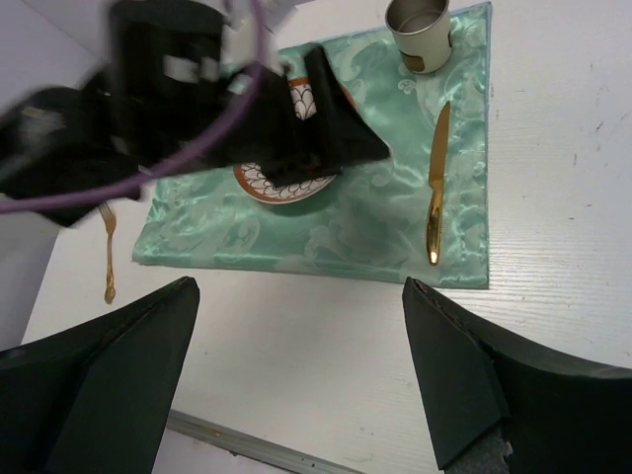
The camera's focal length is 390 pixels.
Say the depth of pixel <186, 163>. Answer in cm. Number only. 28.1
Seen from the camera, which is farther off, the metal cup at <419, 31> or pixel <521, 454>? metal cup at <419, 31>
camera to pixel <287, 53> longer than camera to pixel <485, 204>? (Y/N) Y
